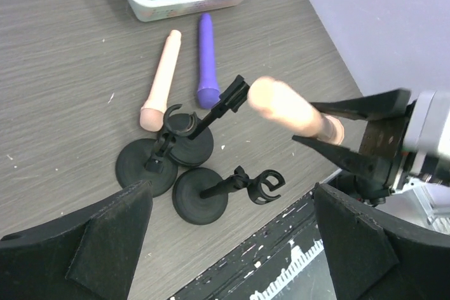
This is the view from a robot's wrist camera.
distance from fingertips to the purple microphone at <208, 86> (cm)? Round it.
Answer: 45 cm
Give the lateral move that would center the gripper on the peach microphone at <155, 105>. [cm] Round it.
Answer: left by 15 cm
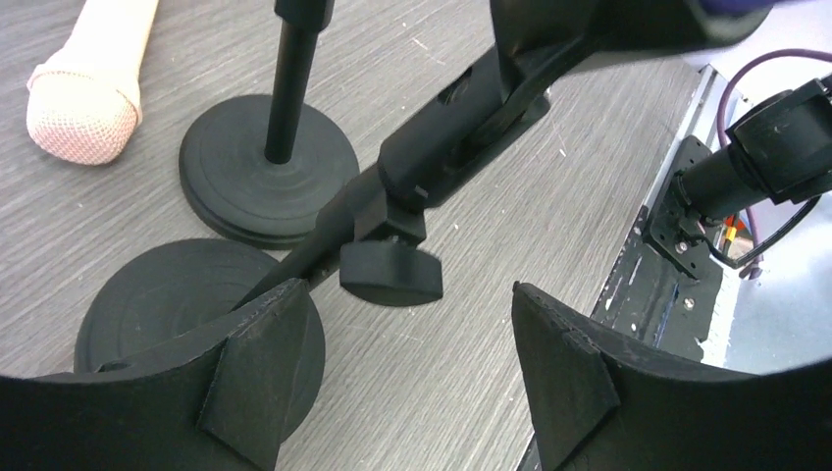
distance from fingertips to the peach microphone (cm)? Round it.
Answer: 19 cm
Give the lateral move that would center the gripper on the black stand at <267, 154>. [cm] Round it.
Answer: left by 9 cm
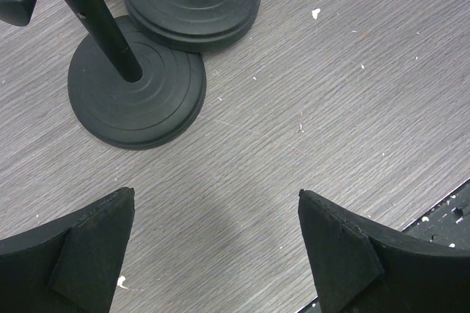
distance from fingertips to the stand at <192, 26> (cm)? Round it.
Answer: 14 cm
